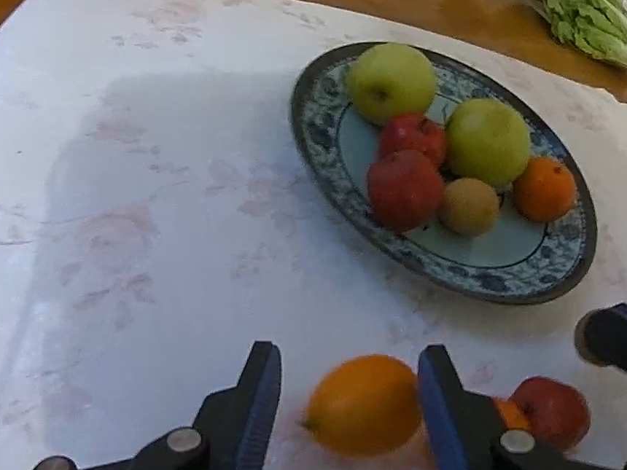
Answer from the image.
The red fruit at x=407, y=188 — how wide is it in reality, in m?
Around 0.03 metres across.
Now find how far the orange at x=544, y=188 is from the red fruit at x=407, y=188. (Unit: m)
It comes to 0.08 metres.
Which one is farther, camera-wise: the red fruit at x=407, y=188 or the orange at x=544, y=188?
The orange is further.
